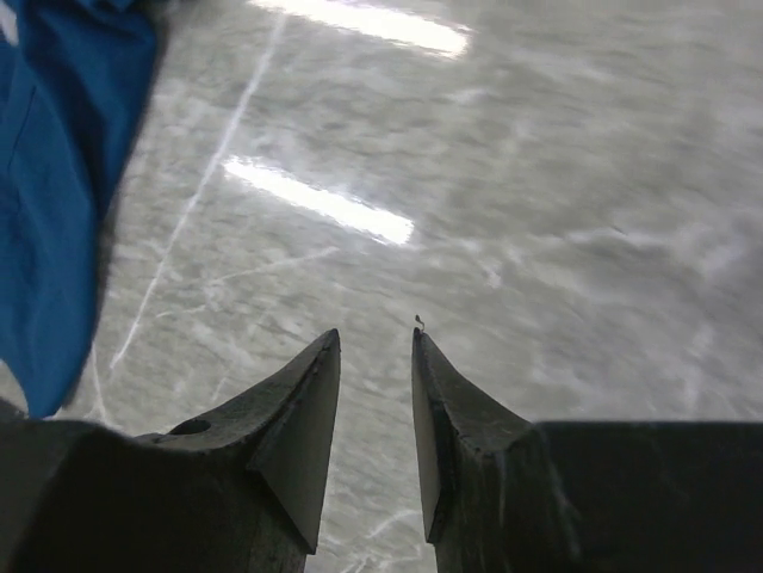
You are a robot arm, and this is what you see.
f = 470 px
**Question:** What left-right shift would put the TCP in line with the blue fabric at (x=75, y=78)? Measure in millimetres. Positive means left.
**Answer:** +167

**Question:** How far does the arm still need to advance before the fingertips are even with the blue fabric? Measure in millimetres.
**Answer:** 164

